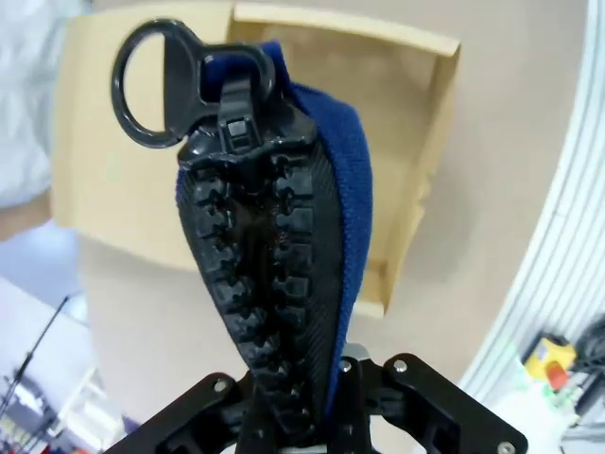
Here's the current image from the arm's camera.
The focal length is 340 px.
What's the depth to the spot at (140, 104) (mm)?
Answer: 274 mm.
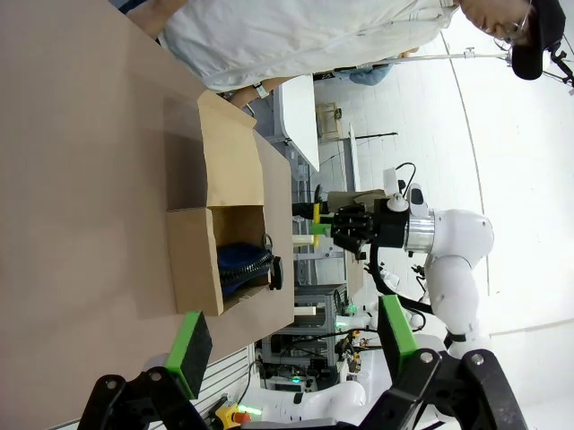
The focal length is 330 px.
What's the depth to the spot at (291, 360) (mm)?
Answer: 2644 mm.
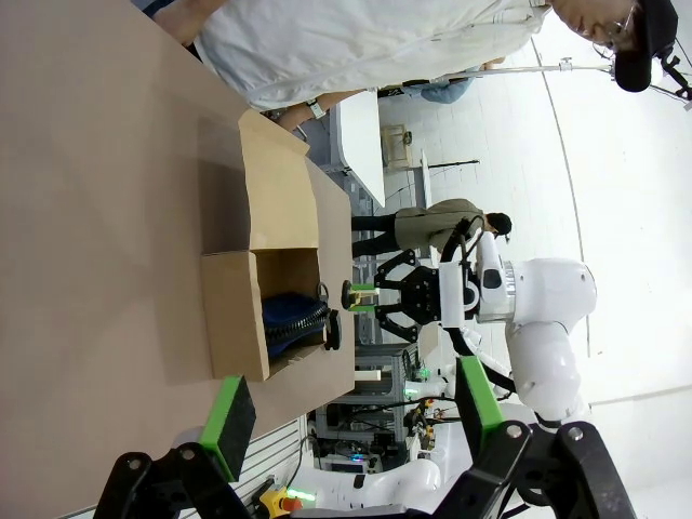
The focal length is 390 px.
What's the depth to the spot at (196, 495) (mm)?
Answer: 81 mm.
